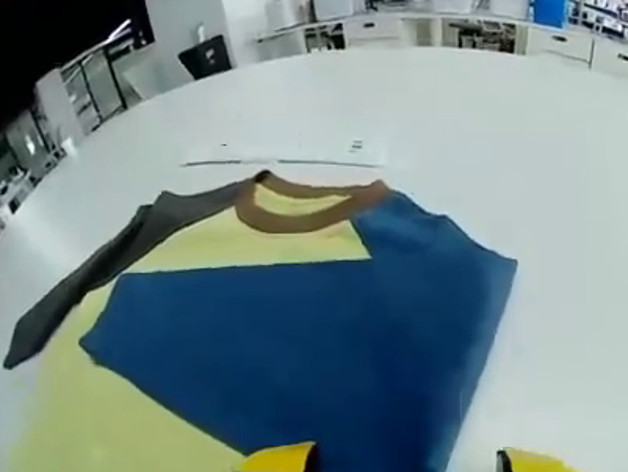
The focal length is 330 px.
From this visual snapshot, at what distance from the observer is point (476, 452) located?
10.8cm

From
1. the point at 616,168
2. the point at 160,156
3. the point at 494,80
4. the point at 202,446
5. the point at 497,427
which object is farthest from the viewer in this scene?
the point at 160,156

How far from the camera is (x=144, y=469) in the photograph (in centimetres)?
14.2

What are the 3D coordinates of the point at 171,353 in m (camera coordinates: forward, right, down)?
(0.193, -0.097, 0.070)

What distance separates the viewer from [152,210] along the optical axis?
1.101 feet

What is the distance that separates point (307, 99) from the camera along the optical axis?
50.9cm

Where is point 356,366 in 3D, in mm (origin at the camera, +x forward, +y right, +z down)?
(152, 19, 64)

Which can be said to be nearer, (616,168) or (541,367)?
(541,367)

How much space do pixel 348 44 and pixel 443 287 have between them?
2179mm

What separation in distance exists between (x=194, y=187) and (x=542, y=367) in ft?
1.24

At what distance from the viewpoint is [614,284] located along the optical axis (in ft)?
0.47

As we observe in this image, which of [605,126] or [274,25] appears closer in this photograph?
[605,126]

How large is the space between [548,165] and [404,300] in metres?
0.21

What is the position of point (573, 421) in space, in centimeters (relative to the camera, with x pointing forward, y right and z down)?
(9.9, 11.8, 8.5)

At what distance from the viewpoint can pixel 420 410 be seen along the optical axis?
0.12 meters

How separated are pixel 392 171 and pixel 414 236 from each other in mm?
97

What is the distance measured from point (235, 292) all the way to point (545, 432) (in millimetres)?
199

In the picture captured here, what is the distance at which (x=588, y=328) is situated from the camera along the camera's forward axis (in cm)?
13.1

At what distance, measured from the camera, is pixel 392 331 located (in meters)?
0.16

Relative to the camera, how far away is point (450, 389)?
12.6 centimetres

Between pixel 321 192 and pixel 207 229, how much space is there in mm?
106

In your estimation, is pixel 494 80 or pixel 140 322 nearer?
pixel 140 322

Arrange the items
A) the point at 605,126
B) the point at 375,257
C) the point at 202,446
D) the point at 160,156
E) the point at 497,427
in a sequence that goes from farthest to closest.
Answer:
1. the point at 160,156
2. the point at 605,126
3. the point at 375,257
4. the point at 202,446
5. the point at 497,427
